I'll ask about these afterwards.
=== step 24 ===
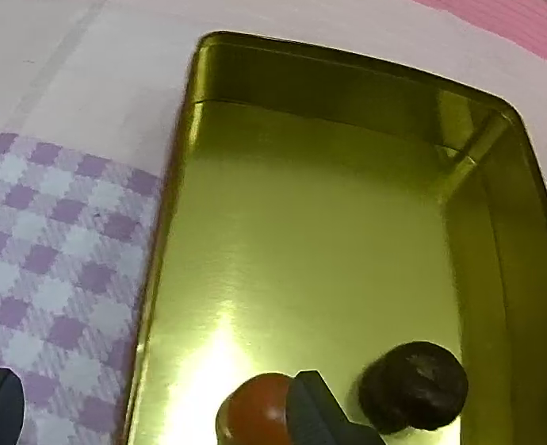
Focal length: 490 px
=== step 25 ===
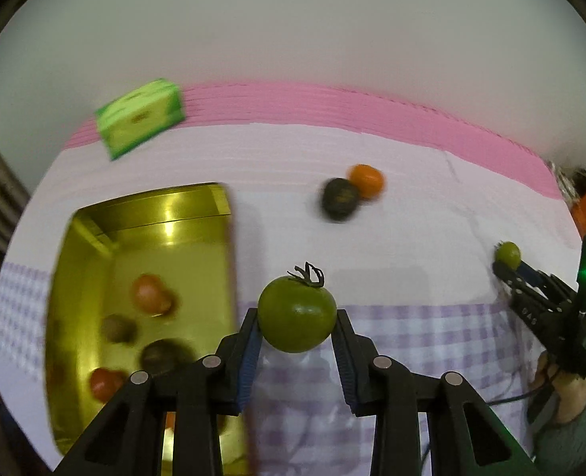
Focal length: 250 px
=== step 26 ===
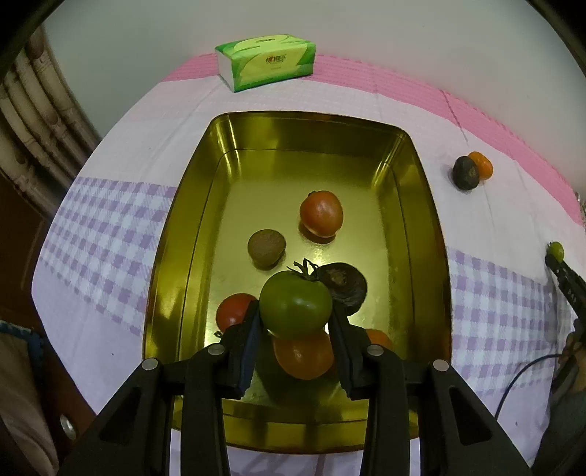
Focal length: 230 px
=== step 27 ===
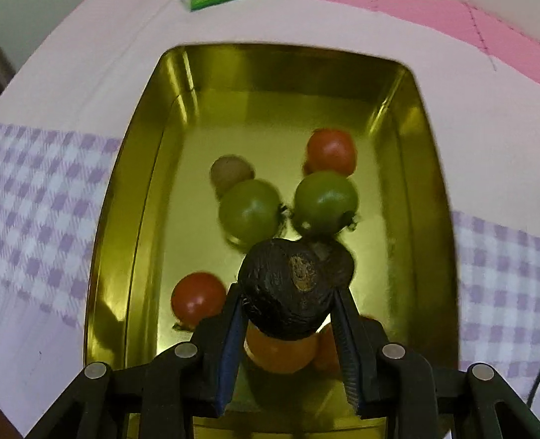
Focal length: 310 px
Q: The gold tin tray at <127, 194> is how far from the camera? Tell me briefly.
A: Around 158 mm.
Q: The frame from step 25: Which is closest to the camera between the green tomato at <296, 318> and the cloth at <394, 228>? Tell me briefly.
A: The green tomato.
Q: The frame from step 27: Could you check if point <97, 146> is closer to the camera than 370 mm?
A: yes
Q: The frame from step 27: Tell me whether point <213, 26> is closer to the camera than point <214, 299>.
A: no
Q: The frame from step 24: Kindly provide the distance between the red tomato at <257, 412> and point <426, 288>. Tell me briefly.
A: Close to 110 mm.
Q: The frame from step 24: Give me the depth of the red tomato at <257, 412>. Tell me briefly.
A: 154 mm from the camera.
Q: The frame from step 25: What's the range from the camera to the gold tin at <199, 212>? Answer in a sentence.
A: I'd estimate 217 mm.
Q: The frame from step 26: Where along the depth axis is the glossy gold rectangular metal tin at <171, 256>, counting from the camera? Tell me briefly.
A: 129 mm.
